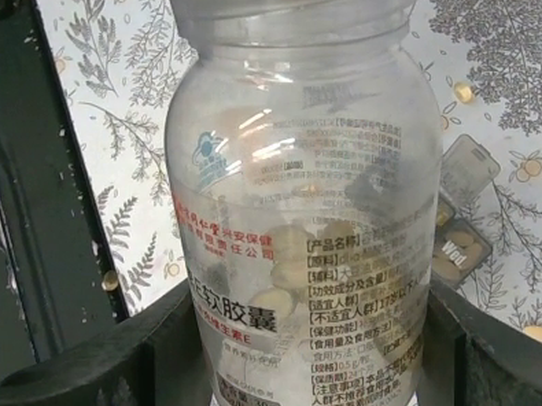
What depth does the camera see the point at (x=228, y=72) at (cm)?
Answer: 8.0 cm.
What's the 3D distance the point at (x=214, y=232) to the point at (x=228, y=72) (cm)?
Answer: 2.5 cm.
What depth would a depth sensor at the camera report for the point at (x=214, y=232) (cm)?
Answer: 8.8 cm.
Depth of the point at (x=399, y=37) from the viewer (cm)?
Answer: 8.1 cm.
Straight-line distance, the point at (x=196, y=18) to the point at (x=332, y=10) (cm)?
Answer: 1.9 cm.
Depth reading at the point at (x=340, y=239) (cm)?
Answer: 8.4 cm.
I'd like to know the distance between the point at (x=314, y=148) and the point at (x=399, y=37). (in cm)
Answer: 2.2 cm.
